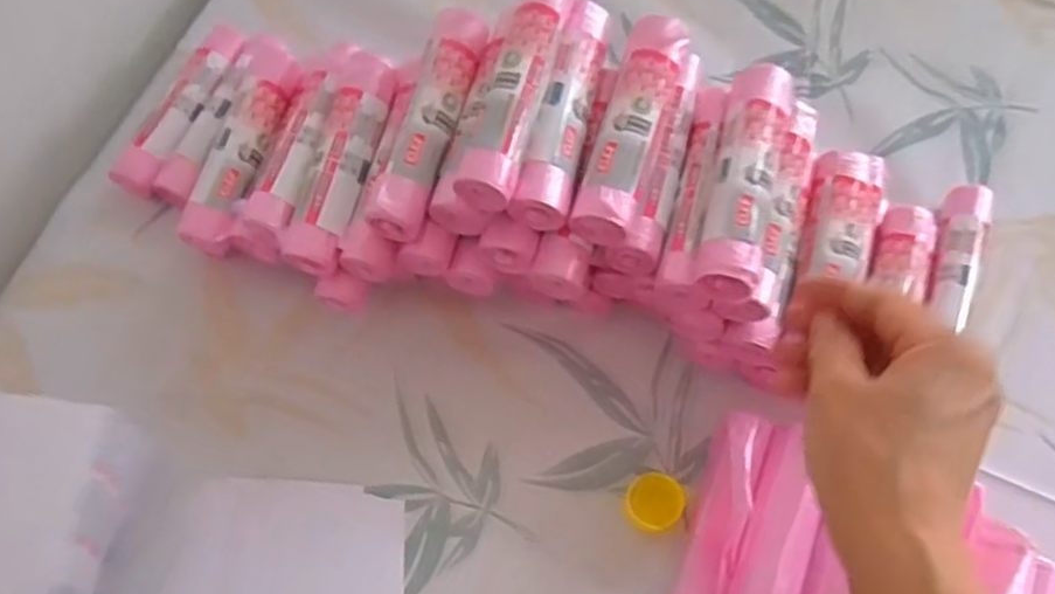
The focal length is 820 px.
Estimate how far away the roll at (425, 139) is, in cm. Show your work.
Edges: (472, 14), (384, 237)
True size ≈ 12.0 cm
Size in pixels = √((472 - 384)² + (237 - 14)²) = 240 px
Distance from the camera = focal length · true size / size in pixels = 820 · 12.0 / 240 = 41.0 cm
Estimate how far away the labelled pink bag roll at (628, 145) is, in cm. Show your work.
Edges: (668, 16), (590, 244)
True size ≈ 11.7 cm
Size in pixels = √((668 - 590)² + (244 - 16)²) = 241 px
Distance from the camera = focal length · true size / size in pixels = 820 · 11.7 / 241 = 39.8 cm
